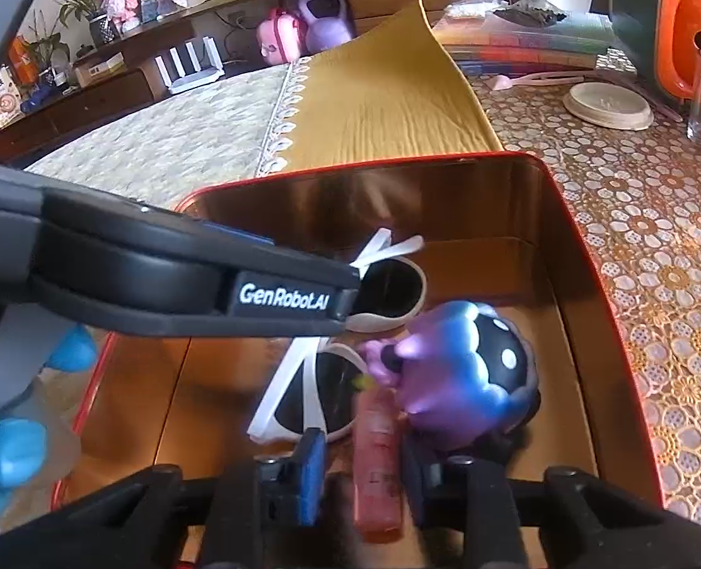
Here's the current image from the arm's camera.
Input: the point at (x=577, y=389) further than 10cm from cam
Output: Yep
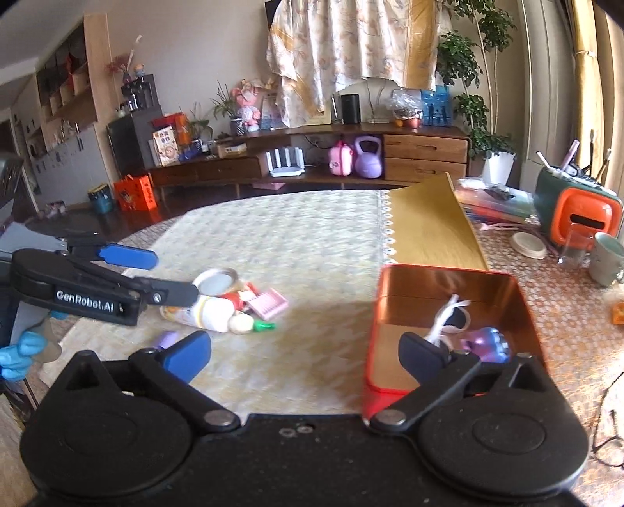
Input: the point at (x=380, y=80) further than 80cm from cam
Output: Yep
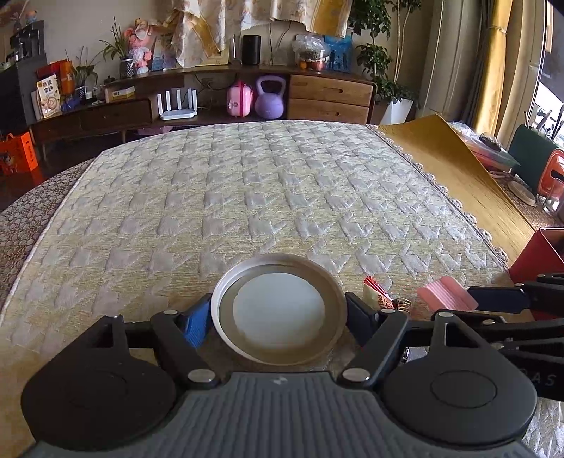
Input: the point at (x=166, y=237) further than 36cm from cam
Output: Nope
